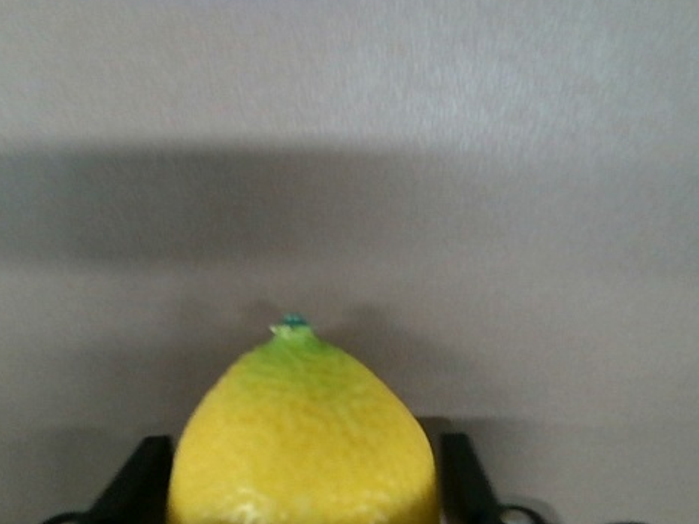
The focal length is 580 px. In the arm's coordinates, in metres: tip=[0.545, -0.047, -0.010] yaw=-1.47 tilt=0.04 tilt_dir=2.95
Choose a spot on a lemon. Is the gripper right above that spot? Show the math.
Lemon: at (303, 497)
Going straight down, the gripper lands at: (307, 453)
Error right in the picture ~ 0.003 m
Error up in the picture ~ 0.024 m (as if seen from straight overhead; perspective puts the point's pixel below the landing spot)
Picture right, in the arm's axes = (cos(yaw), sin(yaw)) = (cos(-1.47), sin(-1.47)) = (0.101, -0.995)
Picture up, in the arm's axes = (-sin(yaw), cos(yaw)) = (0.995, 0.101)
Move = error right * picture right + error up * picture up = 0.003 * (0.101, -0.995) + 0.024 * (0.995, 0.101) = (0.024, -0.001) m
New position = tip + move = (0.545, -0.047) + (0.024, -0.001) = (0.569, -0.048) m
Length of the move = sqrt(0.024**2 + (-0.001)**2) = 0.024 m
Lined up (within 0.02 m)? 0.024 >= 0.02, so no
